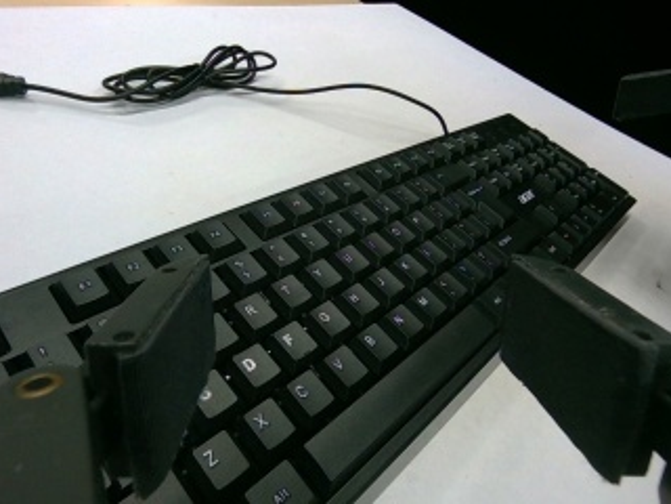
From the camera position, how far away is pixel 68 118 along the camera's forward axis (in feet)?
0.860

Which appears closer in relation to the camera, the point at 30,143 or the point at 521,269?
the point at 521,269

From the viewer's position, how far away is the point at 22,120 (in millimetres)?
249

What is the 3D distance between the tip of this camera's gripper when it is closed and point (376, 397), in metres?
0.073

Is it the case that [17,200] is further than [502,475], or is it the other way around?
[17,200]

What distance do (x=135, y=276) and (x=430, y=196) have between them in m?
0.172

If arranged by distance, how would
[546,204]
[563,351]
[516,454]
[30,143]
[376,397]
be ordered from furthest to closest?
1. [546,204]
2. [30,143]
3. [516,454]
4. [376,397]
5. [563,351]

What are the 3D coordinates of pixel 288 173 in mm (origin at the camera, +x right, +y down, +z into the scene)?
(-30, -49, 286)

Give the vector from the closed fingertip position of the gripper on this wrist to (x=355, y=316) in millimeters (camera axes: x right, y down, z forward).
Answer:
(2, 19, 79)

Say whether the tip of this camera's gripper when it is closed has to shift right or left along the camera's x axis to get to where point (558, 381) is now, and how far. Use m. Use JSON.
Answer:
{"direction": "right", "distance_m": 0.035}

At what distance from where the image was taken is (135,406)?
65mm

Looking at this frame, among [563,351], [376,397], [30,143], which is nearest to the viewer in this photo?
[563,351]

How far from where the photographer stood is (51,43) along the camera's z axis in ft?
1.037

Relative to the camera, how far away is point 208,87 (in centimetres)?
33.2

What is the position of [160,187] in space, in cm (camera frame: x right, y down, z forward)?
(-9.5, -3.5, 24.3)

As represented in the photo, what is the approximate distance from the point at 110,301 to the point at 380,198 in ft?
0.484

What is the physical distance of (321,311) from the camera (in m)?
0.186

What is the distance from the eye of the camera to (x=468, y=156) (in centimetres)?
32.9

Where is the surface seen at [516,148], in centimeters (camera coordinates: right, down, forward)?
(14.0, -8.1, 35.6)

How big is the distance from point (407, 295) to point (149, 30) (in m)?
0.317

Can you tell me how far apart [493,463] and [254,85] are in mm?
303

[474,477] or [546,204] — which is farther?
[546,204]

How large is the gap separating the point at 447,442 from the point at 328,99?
27.9 centimetres

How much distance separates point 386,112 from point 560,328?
0.329 metres

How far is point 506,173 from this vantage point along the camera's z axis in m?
0.323

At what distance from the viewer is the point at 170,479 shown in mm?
130

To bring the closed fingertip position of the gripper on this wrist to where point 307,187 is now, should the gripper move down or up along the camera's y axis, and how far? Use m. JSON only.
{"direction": "up", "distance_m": 0.042}
